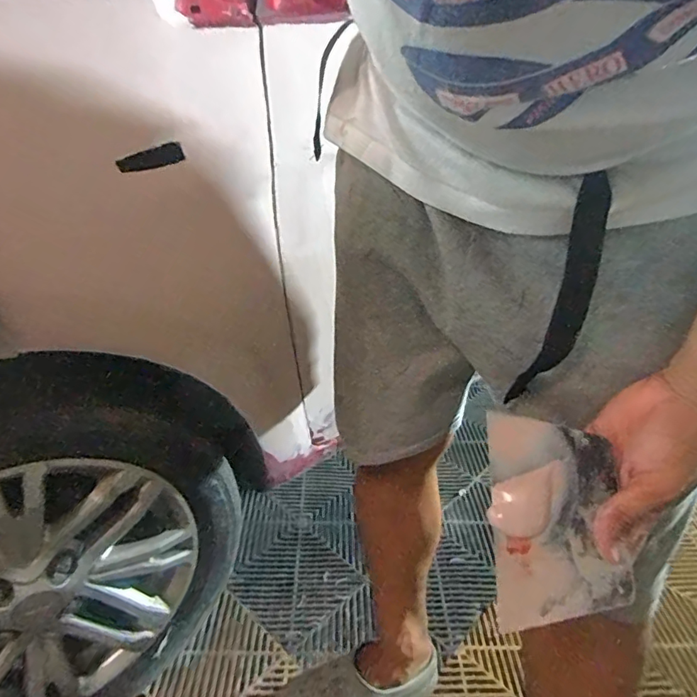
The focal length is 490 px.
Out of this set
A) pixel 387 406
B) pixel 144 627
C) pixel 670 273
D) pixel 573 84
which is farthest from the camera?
pixel 144 627

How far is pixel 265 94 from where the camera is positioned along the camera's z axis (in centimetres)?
57.8

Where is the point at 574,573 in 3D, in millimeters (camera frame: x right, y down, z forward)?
(157, 156, 344)

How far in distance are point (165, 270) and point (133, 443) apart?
0.22 metres

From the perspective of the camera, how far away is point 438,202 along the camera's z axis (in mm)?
423

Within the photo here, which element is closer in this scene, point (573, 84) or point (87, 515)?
point (573, 84)

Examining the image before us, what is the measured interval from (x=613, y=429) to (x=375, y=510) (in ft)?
1.18

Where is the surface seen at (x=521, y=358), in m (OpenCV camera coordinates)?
(0.146, 0.008, 0.415)

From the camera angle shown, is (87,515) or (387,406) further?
(87,515)

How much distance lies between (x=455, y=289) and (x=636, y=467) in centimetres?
19.3

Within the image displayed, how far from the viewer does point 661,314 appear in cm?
38.5

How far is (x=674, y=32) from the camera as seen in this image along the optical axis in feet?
0.73

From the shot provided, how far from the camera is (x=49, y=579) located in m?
0.62

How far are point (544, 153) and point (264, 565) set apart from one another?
3.035 feet

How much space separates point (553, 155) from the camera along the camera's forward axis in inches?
14.27

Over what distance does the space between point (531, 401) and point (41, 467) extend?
1.725ft

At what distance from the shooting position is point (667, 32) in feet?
0.72

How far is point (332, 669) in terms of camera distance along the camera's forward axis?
0.80m

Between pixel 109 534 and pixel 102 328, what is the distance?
0.987ft

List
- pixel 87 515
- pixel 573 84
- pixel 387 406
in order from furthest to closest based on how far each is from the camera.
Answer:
pixel 87 515
pixel 387 406
pixel 573 84

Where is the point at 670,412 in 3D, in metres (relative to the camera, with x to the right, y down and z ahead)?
(0.227, 0.045, 0.348)

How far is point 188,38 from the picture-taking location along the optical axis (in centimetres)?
52.8

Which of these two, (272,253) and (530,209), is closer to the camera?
(530,209)
